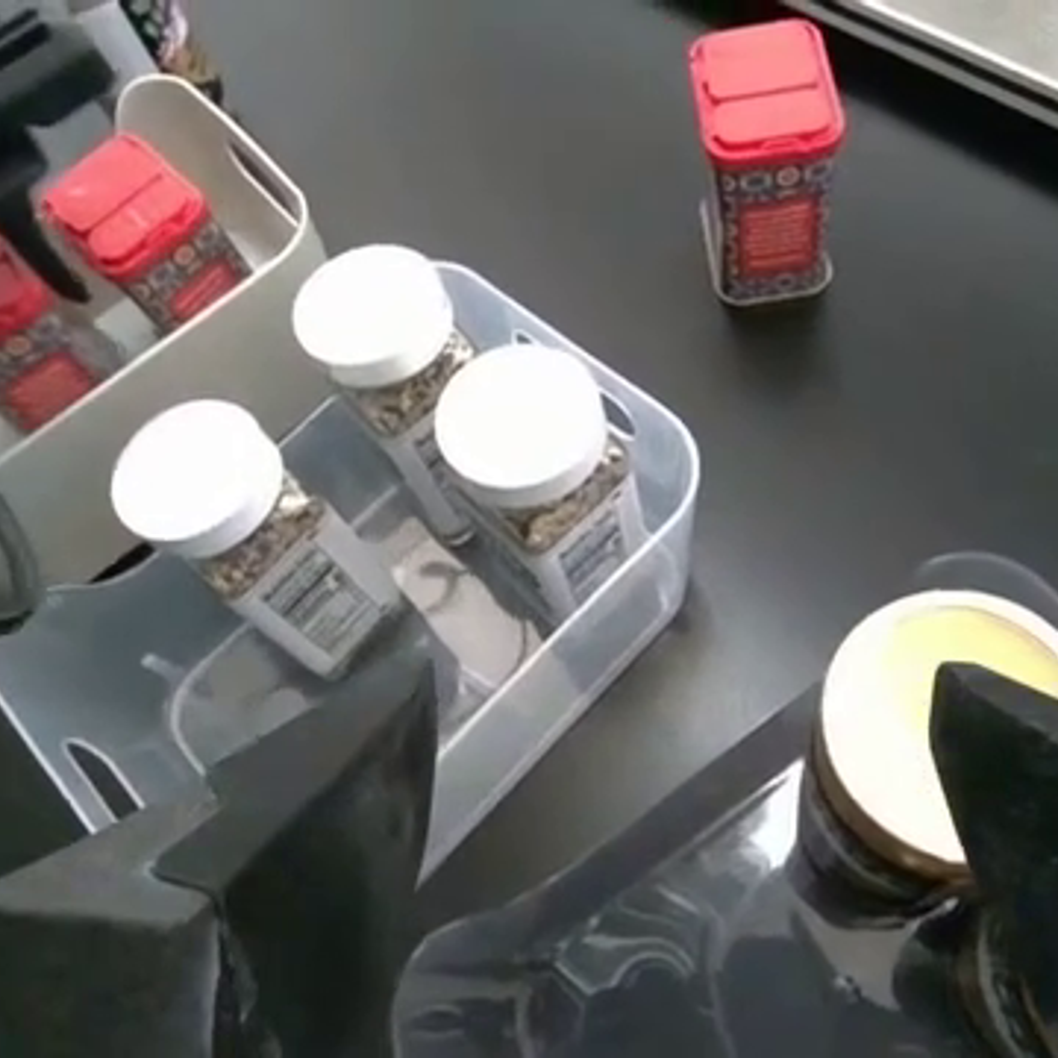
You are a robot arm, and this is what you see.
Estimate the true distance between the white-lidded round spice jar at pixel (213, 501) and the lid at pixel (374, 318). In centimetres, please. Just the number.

7

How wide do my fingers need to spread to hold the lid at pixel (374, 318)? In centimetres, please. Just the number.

4

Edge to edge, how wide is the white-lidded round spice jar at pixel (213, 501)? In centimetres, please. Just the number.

4

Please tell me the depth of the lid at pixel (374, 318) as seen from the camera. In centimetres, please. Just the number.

27

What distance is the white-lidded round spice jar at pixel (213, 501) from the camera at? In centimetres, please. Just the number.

26

